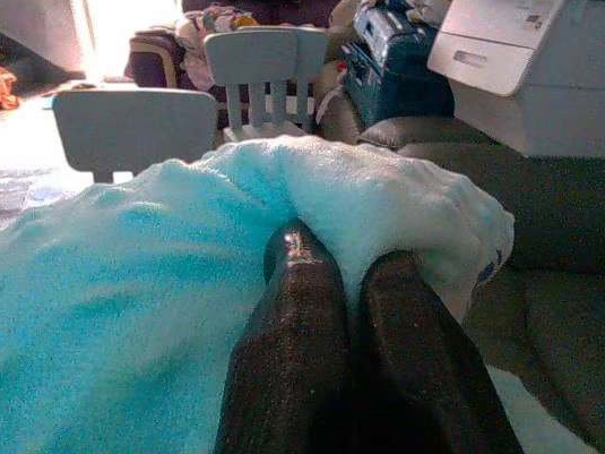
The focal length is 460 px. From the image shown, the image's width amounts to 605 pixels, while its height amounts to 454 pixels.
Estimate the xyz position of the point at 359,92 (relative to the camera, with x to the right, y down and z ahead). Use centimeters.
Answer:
(16.5, -39.0, 131.4)

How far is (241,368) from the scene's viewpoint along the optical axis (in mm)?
62

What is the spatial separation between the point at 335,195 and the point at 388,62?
102.9 cm

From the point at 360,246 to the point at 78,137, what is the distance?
1021 millimetres

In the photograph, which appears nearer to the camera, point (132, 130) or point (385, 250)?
point (385, 250)

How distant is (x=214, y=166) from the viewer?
0.409ft

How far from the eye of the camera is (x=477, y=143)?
34.47 inches

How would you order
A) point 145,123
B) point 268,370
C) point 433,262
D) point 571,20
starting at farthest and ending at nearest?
1. point 145,123
2. point 571,20
3. point 433,262
4. point 268,370

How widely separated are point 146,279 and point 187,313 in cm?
1.1

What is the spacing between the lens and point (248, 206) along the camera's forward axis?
10.9cm

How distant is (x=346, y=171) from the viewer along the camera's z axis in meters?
0.097

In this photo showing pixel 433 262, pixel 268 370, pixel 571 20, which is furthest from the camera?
pixel 571 20

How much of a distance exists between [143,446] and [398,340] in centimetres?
4.5

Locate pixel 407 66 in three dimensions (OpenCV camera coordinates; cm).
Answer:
(23.8, -36.2, 101.8)

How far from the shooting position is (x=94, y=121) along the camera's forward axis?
0.946m

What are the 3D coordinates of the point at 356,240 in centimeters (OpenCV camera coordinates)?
(0.9, 0.2, 8.0)

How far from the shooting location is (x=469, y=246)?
9.8 cm

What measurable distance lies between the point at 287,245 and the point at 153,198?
48 millimetres

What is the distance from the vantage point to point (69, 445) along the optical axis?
7.3cm

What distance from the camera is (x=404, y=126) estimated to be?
0.950 metres

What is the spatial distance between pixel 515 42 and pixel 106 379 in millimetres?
836

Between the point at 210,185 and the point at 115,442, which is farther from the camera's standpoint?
the point at 210,185

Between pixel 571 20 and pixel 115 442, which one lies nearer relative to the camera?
pixel 115 442
